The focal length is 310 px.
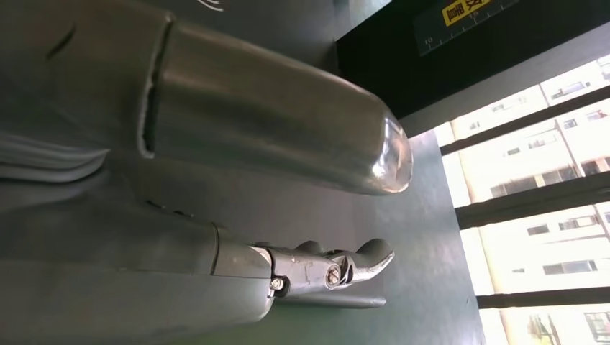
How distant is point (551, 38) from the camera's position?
18.3 cm

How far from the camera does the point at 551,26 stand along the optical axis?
0.185 m

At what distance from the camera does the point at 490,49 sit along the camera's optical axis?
0.673 ft

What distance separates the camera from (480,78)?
0.670 feet

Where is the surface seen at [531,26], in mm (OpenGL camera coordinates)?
(143, 94, -193)

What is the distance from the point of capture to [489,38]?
209 mm

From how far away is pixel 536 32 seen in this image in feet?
0.623

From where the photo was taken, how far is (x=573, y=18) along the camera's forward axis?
17.9cm

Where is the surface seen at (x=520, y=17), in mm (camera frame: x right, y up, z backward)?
(141, 104, -200)

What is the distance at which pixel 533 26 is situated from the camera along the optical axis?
0.192 meters

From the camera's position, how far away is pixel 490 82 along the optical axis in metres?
0.204

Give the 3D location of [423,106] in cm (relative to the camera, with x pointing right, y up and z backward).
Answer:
(8.7, 5.2, -22.6)
